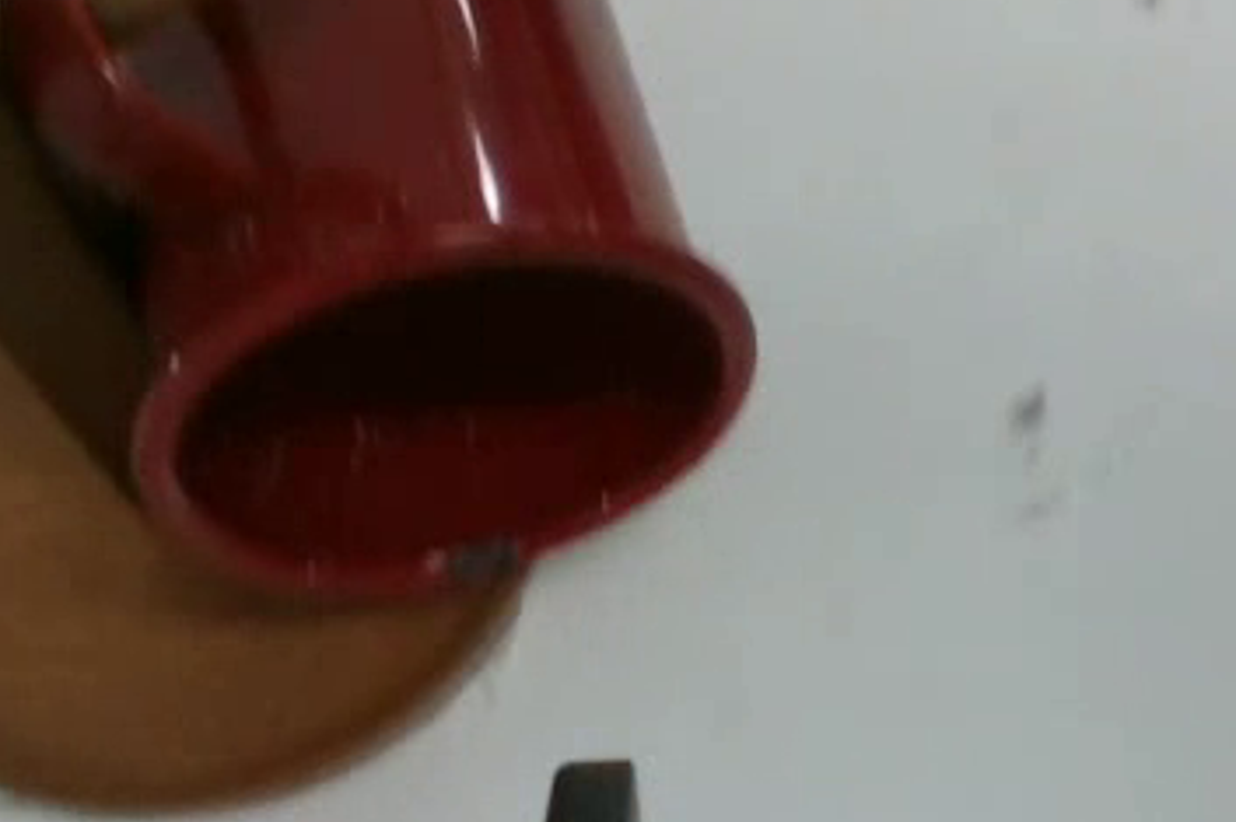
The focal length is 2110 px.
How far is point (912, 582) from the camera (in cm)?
42.3
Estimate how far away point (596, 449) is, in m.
0.392
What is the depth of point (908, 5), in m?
0.467
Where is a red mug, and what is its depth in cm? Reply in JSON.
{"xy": [442, 330], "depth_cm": 40.5}
